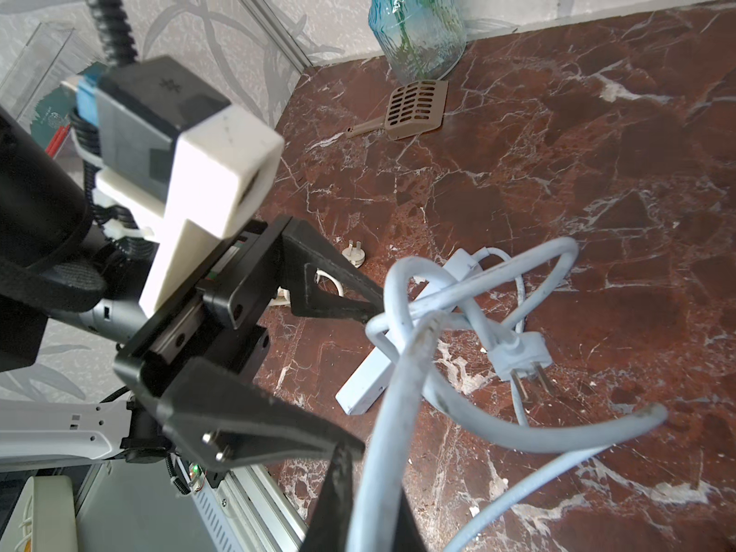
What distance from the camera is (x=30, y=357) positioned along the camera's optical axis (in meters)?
0.166

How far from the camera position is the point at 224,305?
5.45 inches

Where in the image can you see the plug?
(523,353)

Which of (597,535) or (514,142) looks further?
(514,142)

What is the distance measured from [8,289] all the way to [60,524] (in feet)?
2.981

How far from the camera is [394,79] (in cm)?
58.3

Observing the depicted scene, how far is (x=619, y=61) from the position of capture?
14.67 inches

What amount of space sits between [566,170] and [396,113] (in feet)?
0.893

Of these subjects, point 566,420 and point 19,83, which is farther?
point 19,83

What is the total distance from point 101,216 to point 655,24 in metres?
0.556

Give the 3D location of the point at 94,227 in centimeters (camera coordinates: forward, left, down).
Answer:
(15.2, 13.8, -2.3)

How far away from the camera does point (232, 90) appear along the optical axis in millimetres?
718

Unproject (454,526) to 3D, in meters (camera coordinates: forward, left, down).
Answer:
(0.313, -0.087, 0.235)

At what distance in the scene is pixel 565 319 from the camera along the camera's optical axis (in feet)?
1.048

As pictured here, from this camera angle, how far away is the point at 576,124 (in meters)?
0.375

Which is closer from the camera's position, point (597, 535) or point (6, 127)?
point (6, 127)

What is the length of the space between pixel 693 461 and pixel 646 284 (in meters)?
0.136

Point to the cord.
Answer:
(406, 381)

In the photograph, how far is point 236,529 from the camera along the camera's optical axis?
0.449m
